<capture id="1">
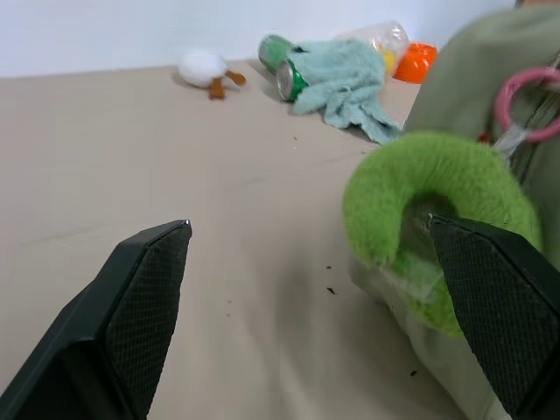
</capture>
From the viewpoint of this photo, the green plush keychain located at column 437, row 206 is 12 cm away.
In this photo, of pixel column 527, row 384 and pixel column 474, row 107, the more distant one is pixel column 474, row 107.
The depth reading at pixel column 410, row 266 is 11 cm.
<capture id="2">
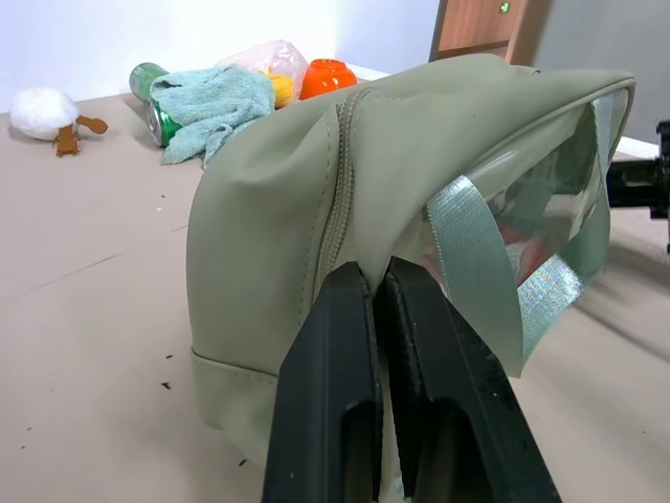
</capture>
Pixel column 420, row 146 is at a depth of 11 cm.
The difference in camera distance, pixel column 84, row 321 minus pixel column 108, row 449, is 6 cm.
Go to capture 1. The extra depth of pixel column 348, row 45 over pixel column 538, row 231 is 36 cm.
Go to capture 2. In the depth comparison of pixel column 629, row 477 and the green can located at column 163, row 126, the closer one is pixel column 629, row 477.
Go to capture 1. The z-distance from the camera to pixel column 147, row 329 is 7 cm.
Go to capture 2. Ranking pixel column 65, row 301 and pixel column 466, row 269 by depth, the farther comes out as pixel column 65, row 301.
